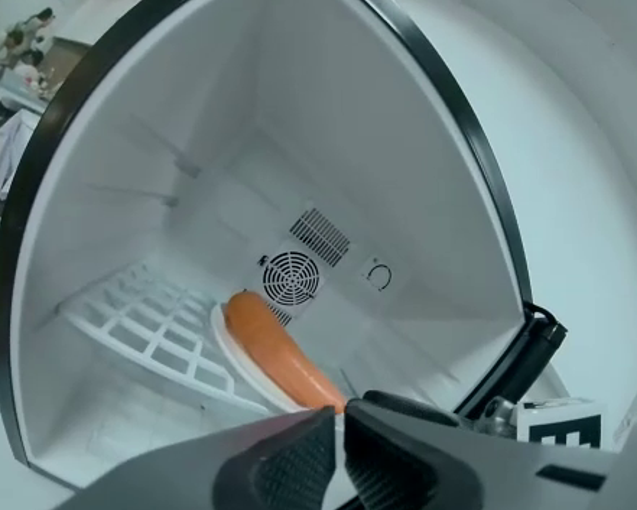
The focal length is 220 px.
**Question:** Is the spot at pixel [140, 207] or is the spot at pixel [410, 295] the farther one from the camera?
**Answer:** the spot at pixel [410, 295]

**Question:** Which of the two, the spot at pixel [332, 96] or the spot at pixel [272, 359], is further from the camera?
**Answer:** the spot at pixel [272, 359]

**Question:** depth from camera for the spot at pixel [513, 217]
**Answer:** about 14.3cm

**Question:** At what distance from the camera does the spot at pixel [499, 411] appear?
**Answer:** about 11.6cm

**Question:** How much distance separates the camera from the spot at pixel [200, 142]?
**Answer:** about 18.7cm

